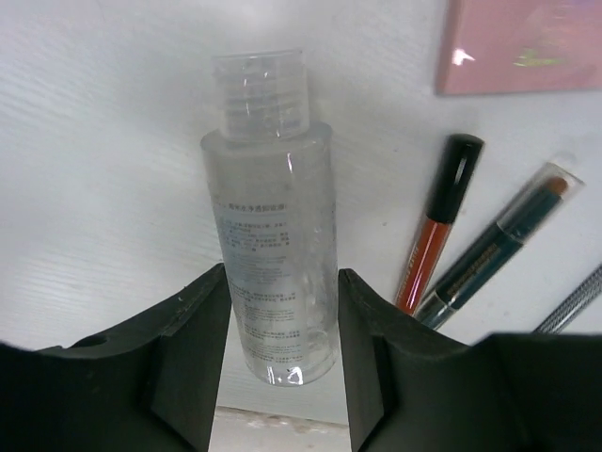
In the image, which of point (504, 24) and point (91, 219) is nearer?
point (504, 24)

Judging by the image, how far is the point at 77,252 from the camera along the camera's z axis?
6.52 inches

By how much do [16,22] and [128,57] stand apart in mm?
33

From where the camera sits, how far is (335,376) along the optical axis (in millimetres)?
244

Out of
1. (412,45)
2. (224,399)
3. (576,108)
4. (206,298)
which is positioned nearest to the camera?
(206,298)

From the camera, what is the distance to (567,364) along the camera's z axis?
0.105ft

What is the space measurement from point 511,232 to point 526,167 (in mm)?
31

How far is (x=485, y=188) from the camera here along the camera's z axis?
0.560ft

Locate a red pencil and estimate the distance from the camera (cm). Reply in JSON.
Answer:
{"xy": [437, 226], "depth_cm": 16.8}

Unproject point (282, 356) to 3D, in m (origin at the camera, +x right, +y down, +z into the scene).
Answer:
(-0.005, 0.042, 0.124)

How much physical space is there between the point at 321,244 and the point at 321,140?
3.2 centimetres

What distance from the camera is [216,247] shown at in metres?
0.173

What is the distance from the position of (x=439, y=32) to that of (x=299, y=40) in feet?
0.165

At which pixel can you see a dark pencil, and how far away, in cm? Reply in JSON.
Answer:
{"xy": [499, 245], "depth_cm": 17.7}

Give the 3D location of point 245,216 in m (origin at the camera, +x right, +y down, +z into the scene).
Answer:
(-0.015, -0.004, 0.103)

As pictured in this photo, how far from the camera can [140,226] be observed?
16.2 cm

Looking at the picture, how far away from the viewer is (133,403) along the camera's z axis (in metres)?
0.063

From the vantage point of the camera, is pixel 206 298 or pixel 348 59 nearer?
pixel 206 298

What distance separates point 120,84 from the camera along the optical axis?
128 mm

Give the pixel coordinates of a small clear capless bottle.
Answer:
(277, 217)
